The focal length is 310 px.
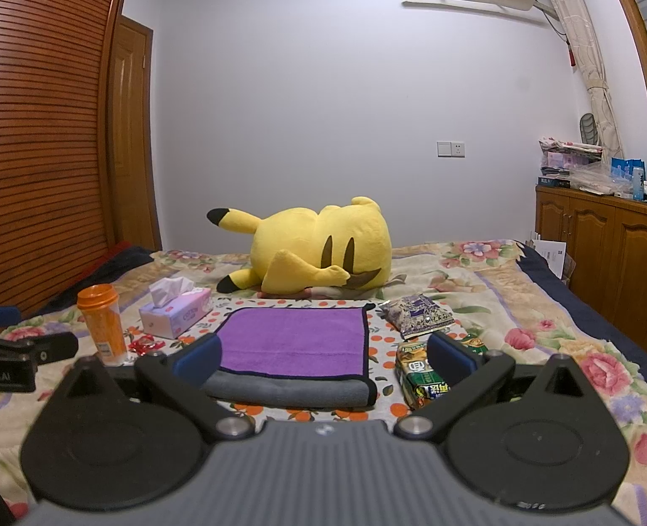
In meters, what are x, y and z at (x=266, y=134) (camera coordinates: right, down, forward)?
(-0.359, -0.797, 1.806)

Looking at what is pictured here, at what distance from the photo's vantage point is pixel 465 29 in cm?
142.3

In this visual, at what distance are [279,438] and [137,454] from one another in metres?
0.028

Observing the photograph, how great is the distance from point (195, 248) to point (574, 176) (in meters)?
2.438

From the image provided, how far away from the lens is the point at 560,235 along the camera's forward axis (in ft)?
4.532

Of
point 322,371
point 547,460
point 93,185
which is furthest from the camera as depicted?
point 93,185

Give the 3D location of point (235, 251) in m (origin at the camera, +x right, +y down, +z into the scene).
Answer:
(-0.594, -0.081, 2.046)

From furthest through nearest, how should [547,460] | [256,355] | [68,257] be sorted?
[68,257]
[256,355]
[547,460]

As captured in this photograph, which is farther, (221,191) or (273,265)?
(221,191)

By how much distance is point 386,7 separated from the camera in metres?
1.463

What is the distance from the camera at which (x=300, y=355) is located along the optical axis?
1.649 ft

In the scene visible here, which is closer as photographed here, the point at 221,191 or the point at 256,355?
the point at 256,355

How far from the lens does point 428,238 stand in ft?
6.046

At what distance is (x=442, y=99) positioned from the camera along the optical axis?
1.596m

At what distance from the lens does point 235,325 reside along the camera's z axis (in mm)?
618

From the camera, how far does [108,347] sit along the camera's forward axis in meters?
0.442

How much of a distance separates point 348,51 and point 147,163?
1.542m

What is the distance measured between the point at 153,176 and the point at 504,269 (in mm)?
2214

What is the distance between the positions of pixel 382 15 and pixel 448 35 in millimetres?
438

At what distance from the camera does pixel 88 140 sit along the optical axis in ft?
2.725

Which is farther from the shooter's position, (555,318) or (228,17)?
(228,17)

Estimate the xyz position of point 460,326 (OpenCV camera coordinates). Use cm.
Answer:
(27.0, 12.6, 56.3)

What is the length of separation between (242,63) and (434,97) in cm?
123.7
